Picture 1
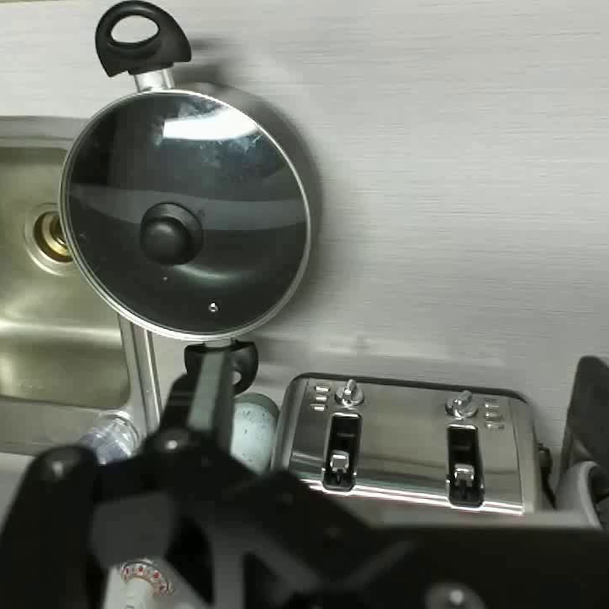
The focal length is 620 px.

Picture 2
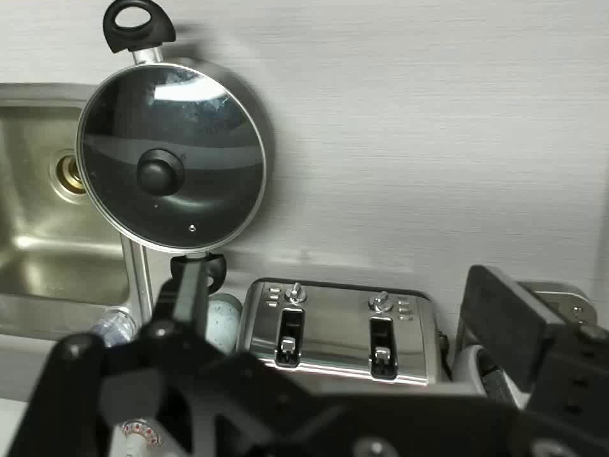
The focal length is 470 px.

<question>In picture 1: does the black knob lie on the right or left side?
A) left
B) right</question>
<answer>A</answer>
